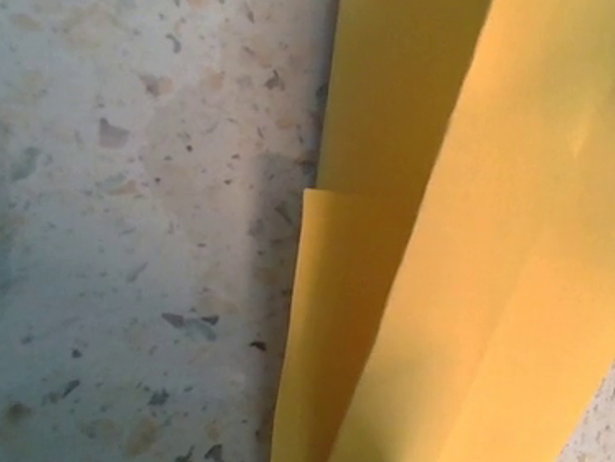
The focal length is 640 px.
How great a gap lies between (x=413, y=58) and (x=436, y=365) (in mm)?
44

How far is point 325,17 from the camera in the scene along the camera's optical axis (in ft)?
0.28

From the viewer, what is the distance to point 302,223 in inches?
3.26

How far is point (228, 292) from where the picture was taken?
0.258 feet

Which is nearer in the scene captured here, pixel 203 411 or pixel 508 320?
pixel 203 411

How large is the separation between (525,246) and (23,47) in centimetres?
7.4

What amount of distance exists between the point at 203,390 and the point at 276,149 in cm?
3.1

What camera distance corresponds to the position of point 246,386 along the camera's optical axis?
0.08m

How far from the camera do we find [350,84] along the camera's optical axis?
3.33 inches

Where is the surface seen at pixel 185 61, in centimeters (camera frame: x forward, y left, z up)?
(7.6, 1.3, 1.9)

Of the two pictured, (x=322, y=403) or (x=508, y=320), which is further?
(x=508, y=320)

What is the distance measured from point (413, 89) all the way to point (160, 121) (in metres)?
0.03

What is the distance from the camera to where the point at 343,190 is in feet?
0.28

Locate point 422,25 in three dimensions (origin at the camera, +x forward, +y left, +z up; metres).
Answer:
(0.089, -0.016, 0.028)

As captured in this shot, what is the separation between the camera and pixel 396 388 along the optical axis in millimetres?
88

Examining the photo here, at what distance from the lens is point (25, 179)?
67 mm

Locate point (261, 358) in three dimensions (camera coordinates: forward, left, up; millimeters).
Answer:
(81, 6, -16)

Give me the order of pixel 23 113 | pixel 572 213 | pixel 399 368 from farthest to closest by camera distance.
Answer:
1. pixel 572 213
2. pixel 399 368
3. pixel 23 113

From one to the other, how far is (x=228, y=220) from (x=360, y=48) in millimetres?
28

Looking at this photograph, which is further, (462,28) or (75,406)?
(462,28)

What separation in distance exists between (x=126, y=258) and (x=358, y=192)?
3.0 centimetres

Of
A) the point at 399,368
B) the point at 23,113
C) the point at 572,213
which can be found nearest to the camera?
the point at 23,113

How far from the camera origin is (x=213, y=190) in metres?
0.08
